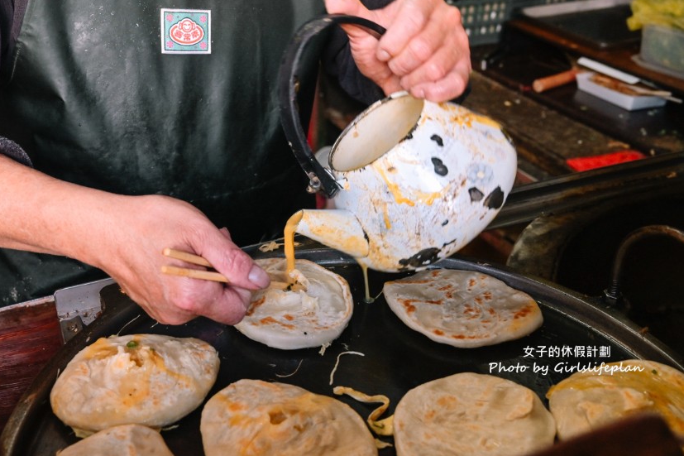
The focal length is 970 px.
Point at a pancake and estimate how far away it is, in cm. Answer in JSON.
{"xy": [135, 382], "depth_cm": 81.6}
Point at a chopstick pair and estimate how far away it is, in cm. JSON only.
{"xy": [201, 272], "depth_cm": 75.4}
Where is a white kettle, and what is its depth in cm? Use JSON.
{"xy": [398, 172], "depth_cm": 76.9}
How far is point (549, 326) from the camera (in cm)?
89.6
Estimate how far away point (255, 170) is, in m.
1.068
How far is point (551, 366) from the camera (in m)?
0.861
